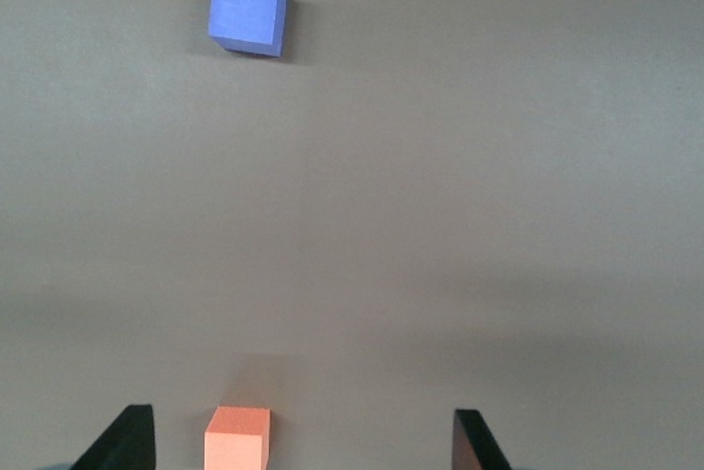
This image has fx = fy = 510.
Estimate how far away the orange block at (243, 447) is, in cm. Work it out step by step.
Physical size ≈ 6.6 cm
Edge pixels: (205, 446), (268, 449)
Apparent size = √((268 - 205)² + (449 - 446)²) = 63 px
Depth = focal length · physical size / apparent size = 510 · 6.6 / 63 = 53.4 cm
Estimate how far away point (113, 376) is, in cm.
57.0
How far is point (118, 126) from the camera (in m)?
0.524
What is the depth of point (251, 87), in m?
0.520
